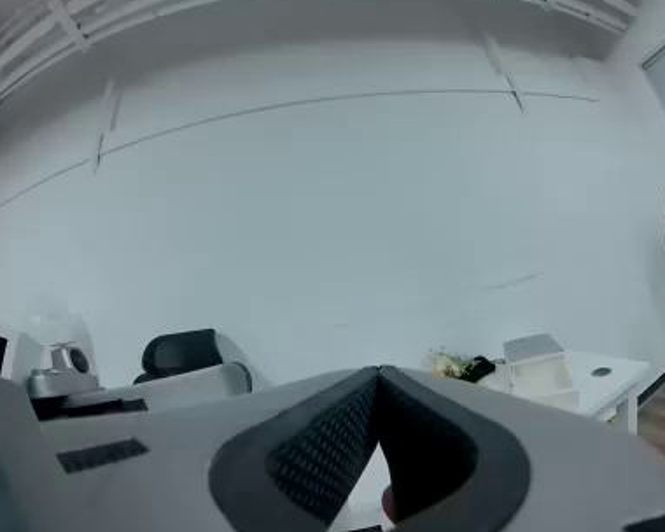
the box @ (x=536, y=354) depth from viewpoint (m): 0.722
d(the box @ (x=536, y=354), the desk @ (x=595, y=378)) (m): 0.214
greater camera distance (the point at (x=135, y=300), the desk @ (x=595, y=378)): point at (x=135, y=300)
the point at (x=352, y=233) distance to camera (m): 1.122
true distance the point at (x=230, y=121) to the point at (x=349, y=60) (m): 0.735
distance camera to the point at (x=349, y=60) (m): 1.222
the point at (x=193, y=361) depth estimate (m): 1.037
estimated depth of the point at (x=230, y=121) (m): 1.207
